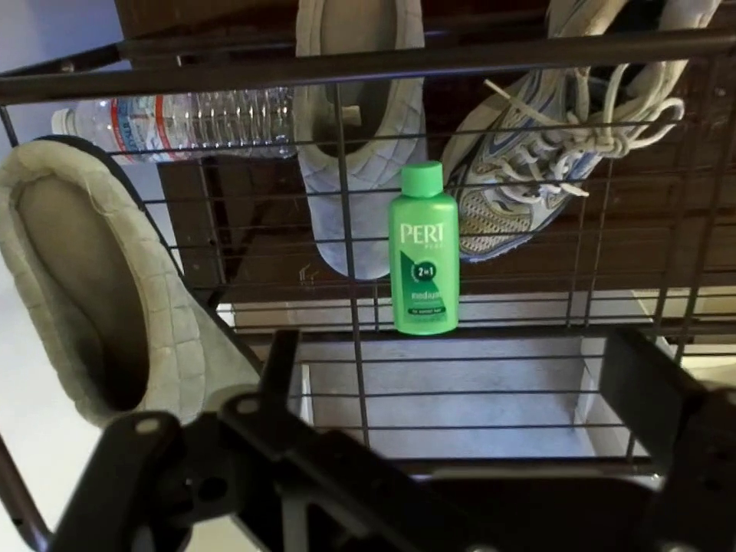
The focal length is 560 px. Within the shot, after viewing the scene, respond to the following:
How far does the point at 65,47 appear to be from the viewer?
2.867 feet

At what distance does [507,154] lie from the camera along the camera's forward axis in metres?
0.41

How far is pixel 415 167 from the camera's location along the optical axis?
299 millimetres

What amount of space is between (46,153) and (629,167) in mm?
564

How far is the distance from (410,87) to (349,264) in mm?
134

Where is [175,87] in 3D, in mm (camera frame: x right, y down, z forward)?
(-100, -99, 291)

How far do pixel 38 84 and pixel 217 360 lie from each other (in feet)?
0.58

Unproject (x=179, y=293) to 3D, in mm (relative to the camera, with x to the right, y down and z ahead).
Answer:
(-105, 10, 309)

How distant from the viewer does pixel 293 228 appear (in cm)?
68.5

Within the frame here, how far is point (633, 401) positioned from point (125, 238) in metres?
0.25

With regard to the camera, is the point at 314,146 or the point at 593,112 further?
the point at 314,146

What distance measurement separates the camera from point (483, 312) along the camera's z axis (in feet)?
2.32

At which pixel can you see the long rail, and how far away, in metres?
(201, 77), 0.290 metres

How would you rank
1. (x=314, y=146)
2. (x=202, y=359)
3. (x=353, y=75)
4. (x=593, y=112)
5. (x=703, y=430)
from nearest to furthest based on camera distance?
(x=703, y=430), (x=353, y=75), (x=202, y=359), (x=593, y=112), (x=314, y=146)

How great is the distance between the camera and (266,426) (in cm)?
10.7

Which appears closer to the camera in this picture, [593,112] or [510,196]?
[593,112]

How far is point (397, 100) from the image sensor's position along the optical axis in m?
0.40

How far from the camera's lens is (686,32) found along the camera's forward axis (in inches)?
10.92
